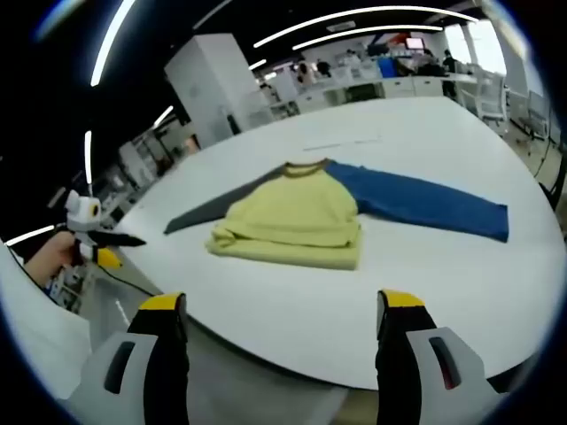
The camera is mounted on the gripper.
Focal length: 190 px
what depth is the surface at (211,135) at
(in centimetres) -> Its depth is about 307.2 cm.
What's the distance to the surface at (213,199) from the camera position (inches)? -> Maybe 23.2 in.
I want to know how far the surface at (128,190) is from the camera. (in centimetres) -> The surface at (128,190) sits about 416.6 cm away.
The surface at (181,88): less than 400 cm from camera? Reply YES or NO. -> YES
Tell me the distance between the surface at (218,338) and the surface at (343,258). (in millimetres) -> I get 227 mm.
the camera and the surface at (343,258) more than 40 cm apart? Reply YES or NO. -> NO
